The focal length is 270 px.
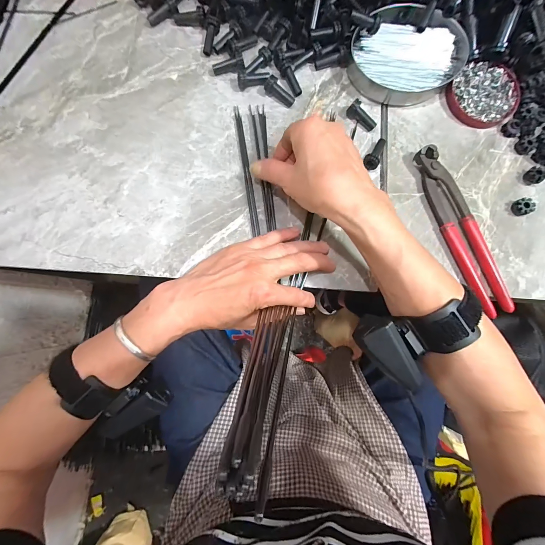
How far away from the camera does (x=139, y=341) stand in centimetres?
24.9

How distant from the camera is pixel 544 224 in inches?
12.56

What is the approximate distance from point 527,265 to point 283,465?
0.387m

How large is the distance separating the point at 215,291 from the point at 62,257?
0.599 feet

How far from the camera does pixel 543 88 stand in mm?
325

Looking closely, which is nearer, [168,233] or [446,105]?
[168,233]

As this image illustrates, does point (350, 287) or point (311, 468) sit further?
point (311, 468)

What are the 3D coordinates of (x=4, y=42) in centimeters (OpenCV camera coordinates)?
(-31.1, -26.7, 31.8)

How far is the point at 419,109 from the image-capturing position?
1.098 feet

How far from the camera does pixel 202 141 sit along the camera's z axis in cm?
31.8

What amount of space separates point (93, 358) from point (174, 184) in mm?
194

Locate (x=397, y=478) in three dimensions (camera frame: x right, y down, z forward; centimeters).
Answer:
(17.8, 29.4, 39.0)

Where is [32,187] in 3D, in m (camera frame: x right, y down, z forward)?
(-0.264, -0.094, 0.300)

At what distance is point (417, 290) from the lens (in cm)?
22.1

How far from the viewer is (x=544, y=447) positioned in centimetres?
19.4

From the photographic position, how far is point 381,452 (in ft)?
1.335

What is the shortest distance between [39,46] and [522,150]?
1.914ft

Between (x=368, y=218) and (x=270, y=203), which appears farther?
(x=270, y=203)

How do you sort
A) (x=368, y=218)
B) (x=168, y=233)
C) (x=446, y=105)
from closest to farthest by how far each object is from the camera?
1. (x=368, y=218)
2. (x=168, y=233)
3. (x=446, y=105)

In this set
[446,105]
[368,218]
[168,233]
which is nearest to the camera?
[368,218]

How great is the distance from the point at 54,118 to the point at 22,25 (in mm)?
126

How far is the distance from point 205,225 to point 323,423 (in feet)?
1.168

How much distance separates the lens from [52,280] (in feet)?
2.312
